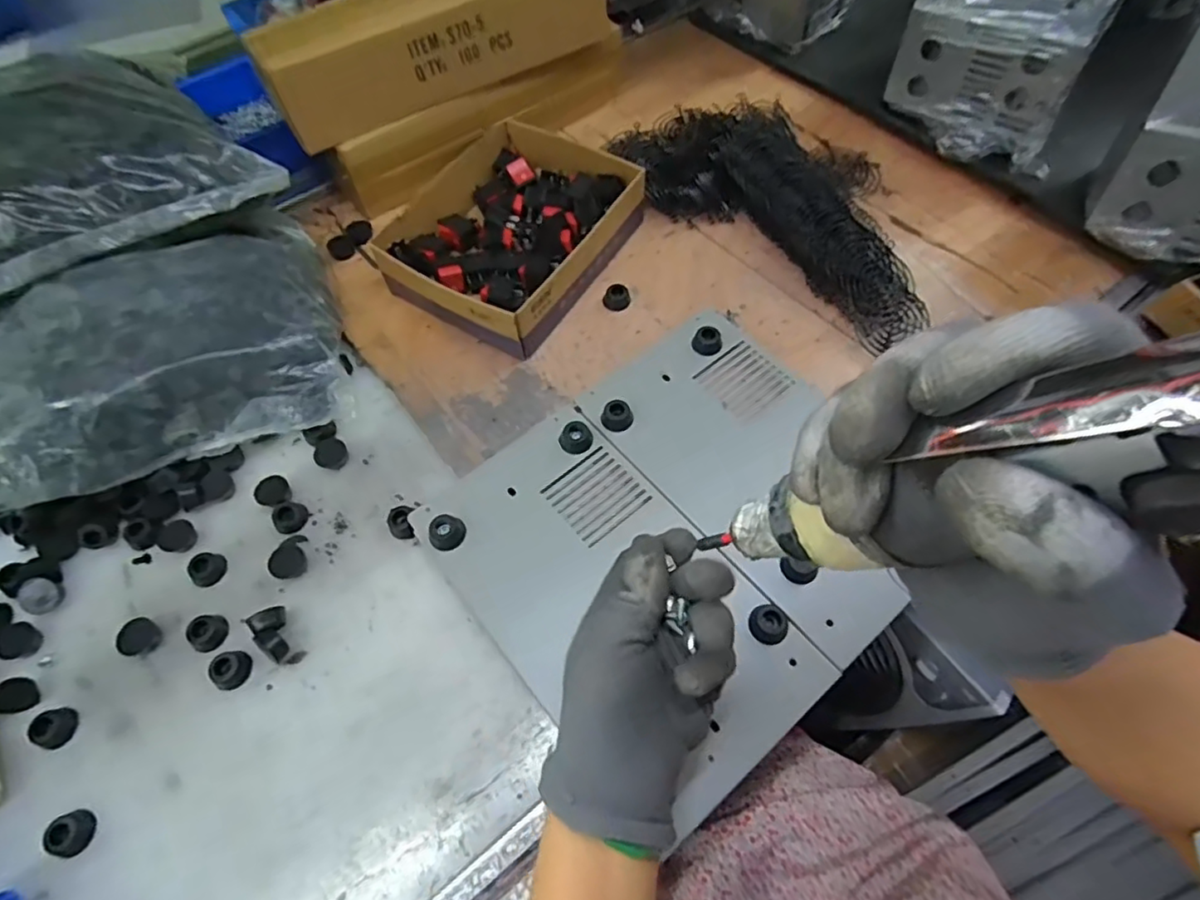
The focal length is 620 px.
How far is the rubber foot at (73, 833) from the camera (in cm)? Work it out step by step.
Edges: (43, 832), (96, 832)
True size ≈ 3.1 cm
Size in pixels = 96 − 43 = 53 px
Depth = focal length × true size ÷ size in pixels = 620 × 3.1 ÷ 53 = 36.3 cm
